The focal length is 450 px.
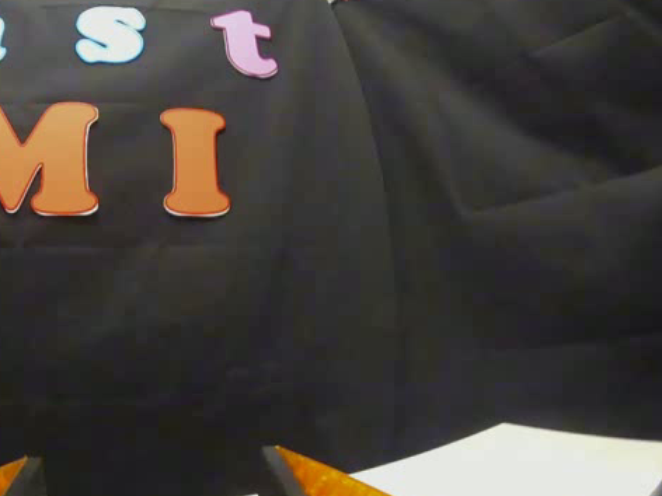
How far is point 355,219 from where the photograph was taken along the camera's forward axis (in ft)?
4.68

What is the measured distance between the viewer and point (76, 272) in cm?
101.0

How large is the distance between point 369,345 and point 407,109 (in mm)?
866

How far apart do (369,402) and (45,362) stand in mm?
980

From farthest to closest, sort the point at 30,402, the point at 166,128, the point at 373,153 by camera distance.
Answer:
the point at 373,153
the point at 166,128
the point at 30,402

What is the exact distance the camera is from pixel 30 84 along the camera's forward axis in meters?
1.00

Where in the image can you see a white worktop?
(529, 470)

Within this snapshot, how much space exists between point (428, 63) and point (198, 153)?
86.3cm

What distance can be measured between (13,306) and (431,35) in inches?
64.04

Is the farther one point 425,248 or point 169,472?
point 425,248

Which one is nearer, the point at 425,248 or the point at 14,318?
the point at 14,318

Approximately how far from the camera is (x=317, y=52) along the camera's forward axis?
1508 millimetres

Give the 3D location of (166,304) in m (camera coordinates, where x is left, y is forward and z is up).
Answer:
(0.424, 1.111, -0.171)

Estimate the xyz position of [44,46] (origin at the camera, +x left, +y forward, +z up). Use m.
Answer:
(0.783, 1.030, 0.728)

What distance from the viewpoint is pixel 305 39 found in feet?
4.90

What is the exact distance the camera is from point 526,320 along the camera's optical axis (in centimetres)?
112.8

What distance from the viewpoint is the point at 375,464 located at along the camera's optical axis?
1374mm

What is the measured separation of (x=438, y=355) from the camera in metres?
1.34
